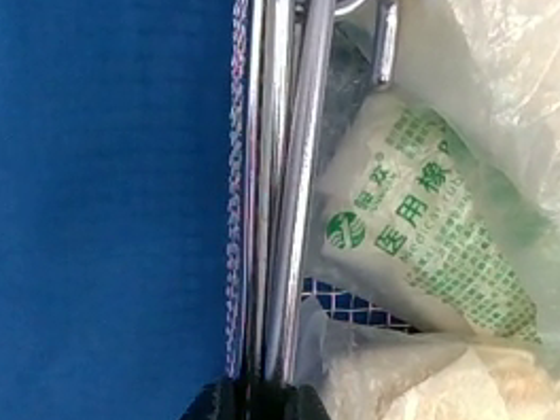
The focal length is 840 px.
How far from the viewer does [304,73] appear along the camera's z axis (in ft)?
0.400

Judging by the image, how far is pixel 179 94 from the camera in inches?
7.64

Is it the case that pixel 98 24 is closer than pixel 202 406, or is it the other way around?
pixel 202 406

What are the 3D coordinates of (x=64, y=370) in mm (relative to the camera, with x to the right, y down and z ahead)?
(-54, 40, 206)

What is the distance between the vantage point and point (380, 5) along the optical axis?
6.10 inches

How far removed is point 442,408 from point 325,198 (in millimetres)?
54

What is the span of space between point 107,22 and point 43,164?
0.114 ft

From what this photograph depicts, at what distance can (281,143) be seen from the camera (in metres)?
0.122

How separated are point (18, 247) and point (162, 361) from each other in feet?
0.149

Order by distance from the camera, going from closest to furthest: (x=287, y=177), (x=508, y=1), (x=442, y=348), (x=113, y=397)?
(x=287, y=177)
(x=508, y=1)
(x=442, y=348)
(x=113, y=397)

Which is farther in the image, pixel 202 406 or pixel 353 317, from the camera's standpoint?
pixel 353 317

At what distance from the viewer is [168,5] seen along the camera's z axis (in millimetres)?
189

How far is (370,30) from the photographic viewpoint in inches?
6.29

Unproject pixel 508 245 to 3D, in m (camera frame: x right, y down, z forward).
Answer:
(0.048, 0.007, 0.174)

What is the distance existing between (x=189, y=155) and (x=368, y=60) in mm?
52

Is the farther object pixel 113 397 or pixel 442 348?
pixel 113 397

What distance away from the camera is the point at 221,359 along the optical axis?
0.697 ft

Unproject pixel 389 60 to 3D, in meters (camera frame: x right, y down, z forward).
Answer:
(0.020, -0.027, 0.159)

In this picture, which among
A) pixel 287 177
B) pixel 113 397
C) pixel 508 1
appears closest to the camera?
pixel 287 177

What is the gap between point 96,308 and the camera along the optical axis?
0.203m

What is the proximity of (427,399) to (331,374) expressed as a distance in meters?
0.022

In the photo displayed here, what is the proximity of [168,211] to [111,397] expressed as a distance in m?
0.051

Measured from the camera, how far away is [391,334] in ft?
0.627
